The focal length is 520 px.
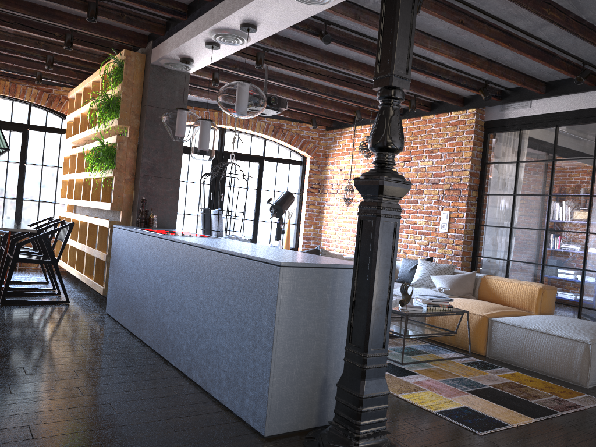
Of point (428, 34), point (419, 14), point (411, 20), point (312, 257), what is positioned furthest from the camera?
point (428, 34)

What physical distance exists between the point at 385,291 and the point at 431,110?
15.9 ft

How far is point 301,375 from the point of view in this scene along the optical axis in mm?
2526

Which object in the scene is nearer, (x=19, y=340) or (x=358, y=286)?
(x=358, y=286)

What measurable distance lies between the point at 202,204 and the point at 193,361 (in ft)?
141

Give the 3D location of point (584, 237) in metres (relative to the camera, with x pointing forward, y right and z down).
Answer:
(5.21, 2.89, 0.10)

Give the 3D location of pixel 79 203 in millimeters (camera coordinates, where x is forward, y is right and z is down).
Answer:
(6150, -2604, -279)

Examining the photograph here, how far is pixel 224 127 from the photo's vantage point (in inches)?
324

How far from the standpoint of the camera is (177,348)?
11.1 ft

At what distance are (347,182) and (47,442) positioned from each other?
6336mm

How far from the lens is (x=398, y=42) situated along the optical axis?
2.32 metres

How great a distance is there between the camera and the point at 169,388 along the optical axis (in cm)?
300

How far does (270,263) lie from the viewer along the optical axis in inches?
98.7

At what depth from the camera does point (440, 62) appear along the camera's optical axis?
509 cm

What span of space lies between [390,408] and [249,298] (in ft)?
3.66

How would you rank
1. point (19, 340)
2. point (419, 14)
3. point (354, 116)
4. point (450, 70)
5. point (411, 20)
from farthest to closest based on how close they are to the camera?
1. point (354, 116)
2. point (450, 70)
3. point (419, 14)
4. point (19, 340)
5. point (411, 20)

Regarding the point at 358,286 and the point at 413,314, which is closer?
the point at 358,286

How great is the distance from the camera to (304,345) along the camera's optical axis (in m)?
2.53

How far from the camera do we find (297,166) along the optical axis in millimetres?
46157

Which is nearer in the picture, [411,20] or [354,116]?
[411,20]

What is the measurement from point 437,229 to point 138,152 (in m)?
3.71

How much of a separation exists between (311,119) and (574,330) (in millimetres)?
5156

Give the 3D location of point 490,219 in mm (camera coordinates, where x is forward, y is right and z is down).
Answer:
(6121, 2288, -85)
